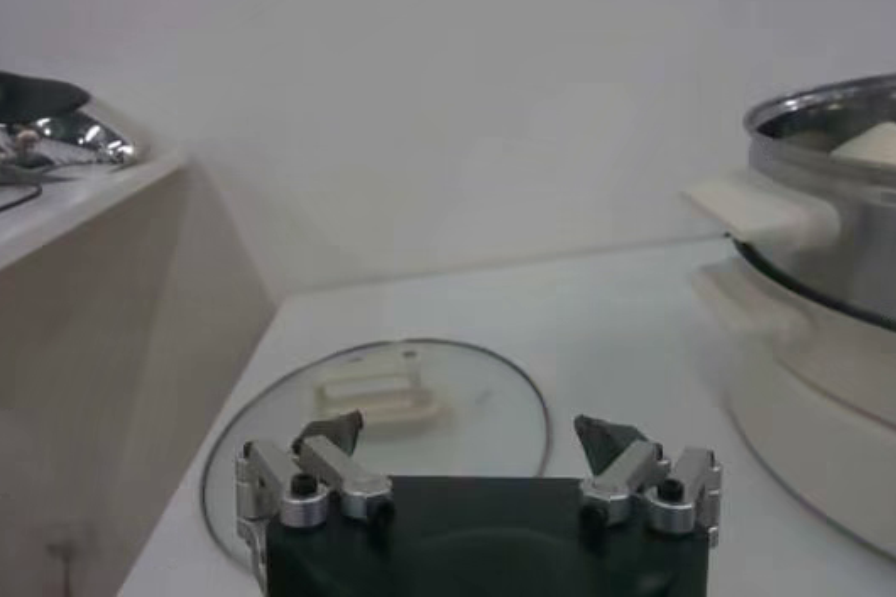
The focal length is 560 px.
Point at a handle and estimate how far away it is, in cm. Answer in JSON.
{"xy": [770, 213], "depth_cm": 26.8}
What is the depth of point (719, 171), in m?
0.662
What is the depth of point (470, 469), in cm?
41.2
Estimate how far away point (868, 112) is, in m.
0.383
